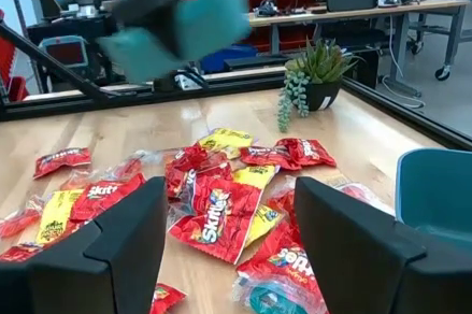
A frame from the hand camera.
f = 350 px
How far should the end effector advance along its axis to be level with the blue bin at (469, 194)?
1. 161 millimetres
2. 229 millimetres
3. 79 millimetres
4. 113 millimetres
1. 161 millimetres
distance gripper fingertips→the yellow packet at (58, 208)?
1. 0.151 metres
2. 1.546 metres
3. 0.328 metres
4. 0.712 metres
3. 0.328 metres
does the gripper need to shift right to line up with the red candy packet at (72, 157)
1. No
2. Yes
1. No
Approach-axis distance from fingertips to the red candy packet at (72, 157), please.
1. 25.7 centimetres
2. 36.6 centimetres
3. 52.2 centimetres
2. 36.6 centimetres
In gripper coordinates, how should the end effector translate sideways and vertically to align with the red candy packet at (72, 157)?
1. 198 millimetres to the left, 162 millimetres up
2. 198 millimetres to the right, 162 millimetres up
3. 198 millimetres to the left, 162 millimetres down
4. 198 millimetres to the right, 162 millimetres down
3. 198 millimetres to the left, 162 millimetres down
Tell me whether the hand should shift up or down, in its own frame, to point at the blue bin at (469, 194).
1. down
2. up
1. down
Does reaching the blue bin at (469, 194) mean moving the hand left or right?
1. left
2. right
2. right
